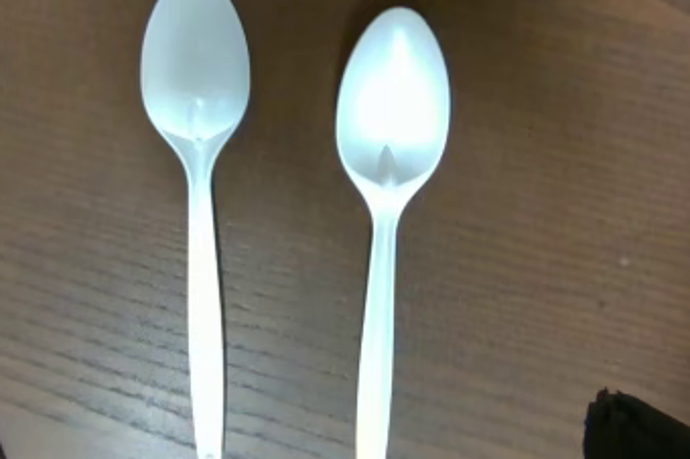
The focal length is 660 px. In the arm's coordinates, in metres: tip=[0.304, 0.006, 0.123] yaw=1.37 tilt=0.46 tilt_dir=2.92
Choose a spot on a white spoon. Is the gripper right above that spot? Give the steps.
White spoon: pixel (193, 43)
Spot straight below the gripper: (261, 293)
Gap right in the image ≈ -0.023 m
Gap up in the image ≈ 0.085 m
Image right, in the arm's axes = (cos(yaw), sin(yaw)) = (cos(1.37), sin(1.37)) = (0.199, 0.980)
Image up, in the arm's axes = (-sin(yaw), cos(yaw)) = (-0.980, 0.199)
Move = gap right × image right + gap up × image up = -0.023 × (0.199, 0.980) + 0.085 × (-0.980, 0.199) = (-0.088, -0.006) m
Target = tip + move = (0.304, 0.006) + (-0.088, -0.006) = (0.216, 0.000) m
Length of the move = √((-0.088)² + (-0.006)²) = 0.088 m
Lined up (within 0.02 m)? 0.088 ≥ 0.02, so no
